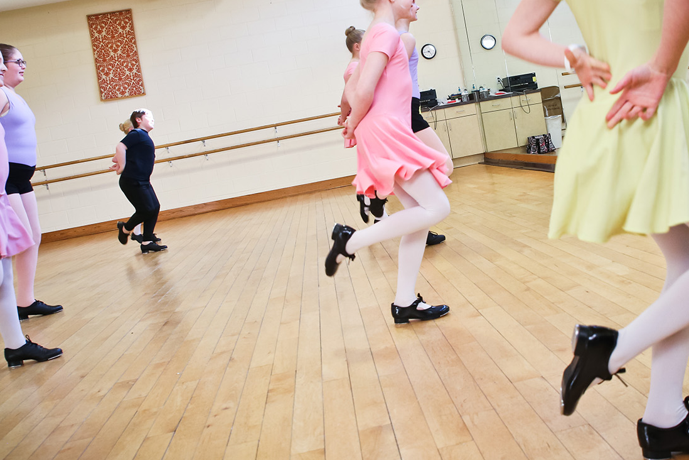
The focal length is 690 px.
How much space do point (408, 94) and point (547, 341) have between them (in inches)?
37.4

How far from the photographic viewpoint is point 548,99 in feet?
22.1

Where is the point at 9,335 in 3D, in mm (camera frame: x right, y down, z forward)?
(-1359, 427, 3050)

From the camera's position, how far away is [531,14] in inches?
45.5

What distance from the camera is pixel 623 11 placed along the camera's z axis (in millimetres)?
1016

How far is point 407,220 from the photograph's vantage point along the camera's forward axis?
2.35 meters

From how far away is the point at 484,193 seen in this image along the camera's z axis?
6042 millimetres

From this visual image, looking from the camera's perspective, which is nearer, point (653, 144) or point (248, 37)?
point (653, 144)

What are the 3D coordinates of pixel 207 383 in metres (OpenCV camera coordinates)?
(-0.44, 0.50, 2.35)

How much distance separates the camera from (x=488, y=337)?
7.11 feet

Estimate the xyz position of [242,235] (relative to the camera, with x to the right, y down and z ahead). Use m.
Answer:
(-0.91, 0.04, 6.48)

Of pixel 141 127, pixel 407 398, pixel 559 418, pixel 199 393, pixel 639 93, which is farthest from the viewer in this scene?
pixel 141 127

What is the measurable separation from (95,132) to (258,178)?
90.8 inches

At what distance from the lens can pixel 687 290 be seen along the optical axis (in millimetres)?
1019

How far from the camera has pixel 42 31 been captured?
9.92 meters

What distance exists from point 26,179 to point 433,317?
241 cm

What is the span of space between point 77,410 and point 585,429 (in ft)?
5.32

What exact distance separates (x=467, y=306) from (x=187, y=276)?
8.36 ft

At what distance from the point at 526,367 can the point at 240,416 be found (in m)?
0.79

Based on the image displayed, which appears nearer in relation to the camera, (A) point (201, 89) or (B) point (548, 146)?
(B) point (548, 146)

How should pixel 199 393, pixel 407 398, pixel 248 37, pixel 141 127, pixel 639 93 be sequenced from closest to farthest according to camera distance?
1. pixel 639 93
2. pixel 407 398
3. pixel 199 393
4. pixel 141 127
5. pixel 248 37

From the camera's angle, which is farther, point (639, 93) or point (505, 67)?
point (505, 67)

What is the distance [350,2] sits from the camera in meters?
9.79
